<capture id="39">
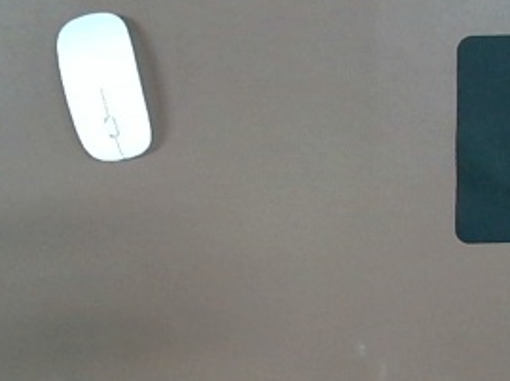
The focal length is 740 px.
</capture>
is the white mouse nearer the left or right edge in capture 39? Left.
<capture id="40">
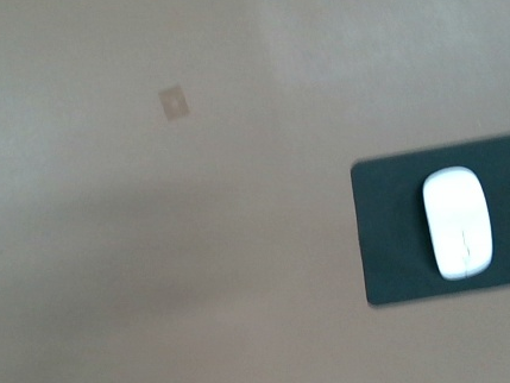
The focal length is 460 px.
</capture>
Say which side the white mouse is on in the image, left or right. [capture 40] Right.
